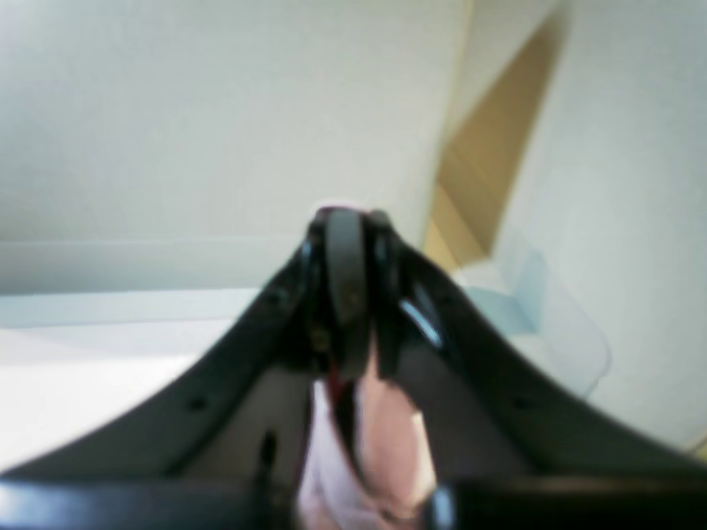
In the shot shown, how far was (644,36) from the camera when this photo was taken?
339mm

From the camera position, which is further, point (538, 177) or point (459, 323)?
point (538, 177)

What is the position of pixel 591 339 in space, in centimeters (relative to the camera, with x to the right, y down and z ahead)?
(27.4, 8.6, 45.6)

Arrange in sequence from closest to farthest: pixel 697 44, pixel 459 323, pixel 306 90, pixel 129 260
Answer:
1. pixel 459 323
2. pixel 697 44
3. pixel 306 90
4. pixel 129 260

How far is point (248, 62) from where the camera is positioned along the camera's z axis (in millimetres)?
393

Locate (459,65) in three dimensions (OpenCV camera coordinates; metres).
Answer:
(0.108, -0.203, 0.407)

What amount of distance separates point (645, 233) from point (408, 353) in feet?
1.268

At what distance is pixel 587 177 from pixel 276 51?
0.348m

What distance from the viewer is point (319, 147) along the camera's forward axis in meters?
0.463

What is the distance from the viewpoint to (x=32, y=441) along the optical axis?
0.453 m

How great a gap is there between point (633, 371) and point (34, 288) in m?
0.783

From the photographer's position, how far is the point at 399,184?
1.637 feet

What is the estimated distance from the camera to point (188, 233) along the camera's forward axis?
54.7 cm

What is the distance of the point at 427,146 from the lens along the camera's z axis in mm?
463

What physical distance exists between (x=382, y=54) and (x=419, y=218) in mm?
215

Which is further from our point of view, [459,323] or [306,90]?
[306,90]

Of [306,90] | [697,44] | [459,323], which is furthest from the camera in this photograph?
[306,90]

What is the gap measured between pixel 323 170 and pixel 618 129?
1.016ft

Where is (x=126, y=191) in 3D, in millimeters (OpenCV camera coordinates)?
(-277, -90, 499)

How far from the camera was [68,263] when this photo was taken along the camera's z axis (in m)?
0.572

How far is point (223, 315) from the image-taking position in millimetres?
595

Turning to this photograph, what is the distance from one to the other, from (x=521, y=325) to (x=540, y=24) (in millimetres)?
389

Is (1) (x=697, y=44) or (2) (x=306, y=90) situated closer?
(1) (x=697, y=44)
